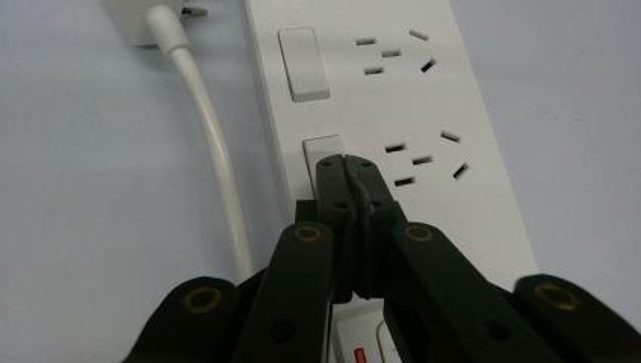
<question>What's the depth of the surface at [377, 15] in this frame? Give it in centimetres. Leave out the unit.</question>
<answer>13.0</answer>
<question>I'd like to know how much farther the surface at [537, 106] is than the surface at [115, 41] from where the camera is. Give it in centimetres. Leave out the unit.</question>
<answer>2.9</answer>
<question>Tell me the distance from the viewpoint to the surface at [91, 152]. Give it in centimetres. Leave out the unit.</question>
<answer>12.5</answer>
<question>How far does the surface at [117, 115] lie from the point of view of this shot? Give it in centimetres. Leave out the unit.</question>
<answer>12.9</answer>
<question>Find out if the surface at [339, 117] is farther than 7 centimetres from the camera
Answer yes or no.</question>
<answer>Yes.</answer>
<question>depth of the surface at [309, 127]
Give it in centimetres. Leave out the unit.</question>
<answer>11.6</answer>
